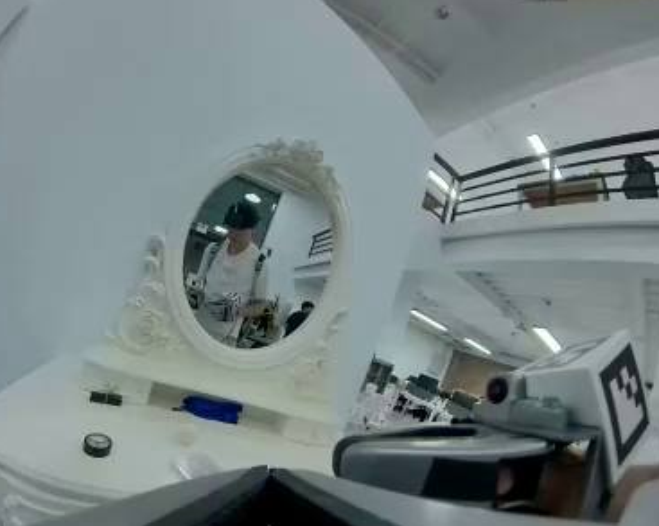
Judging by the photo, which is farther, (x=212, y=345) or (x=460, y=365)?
(x=460, y=365)

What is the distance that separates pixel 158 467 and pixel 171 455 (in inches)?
2.05

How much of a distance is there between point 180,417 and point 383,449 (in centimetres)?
63.5

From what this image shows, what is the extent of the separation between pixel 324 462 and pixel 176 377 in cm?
45.3

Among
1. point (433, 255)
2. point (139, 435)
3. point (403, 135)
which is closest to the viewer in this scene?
point (139, 435)

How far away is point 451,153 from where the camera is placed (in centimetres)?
403.2

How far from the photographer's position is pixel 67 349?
19.67 inches

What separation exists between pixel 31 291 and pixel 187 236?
0.487 metres

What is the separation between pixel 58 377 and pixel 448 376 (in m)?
7.049

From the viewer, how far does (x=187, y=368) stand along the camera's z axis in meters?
0.628

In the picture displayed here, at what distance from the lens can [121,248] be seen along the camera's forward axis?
2.016 ft

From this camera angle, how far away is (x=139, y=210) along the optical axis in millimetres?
648

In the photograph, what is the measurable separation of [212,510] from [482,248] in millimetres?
3606

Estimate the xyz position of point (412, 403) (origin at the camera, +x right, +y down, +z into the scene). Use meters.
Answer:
(1.915, 2.914, 5.384)

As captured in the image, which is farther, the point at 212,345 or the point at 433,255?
the point at 433,255

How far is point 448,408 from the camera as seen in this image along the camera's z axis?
17.307 feet

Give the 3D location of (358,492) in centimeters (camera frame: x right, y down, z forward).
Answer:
(1.3, 7.0, 6.6)

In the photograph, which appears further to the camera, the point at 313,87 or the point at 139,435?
the point at 313,87

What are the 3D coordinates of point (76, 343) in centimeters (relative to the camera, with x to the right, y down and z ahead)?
(-68.8, 18.5, 51.5)

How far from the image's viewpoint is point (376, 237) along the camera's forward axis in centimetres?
99.1

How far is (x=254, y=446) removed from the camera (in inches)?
20.97

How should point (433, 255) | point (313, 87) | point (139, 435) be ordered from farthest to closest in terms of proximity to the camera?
point (433, 255), point (313, 87), point (139, 435)

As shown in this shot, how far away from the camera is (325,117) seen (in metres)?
0.943
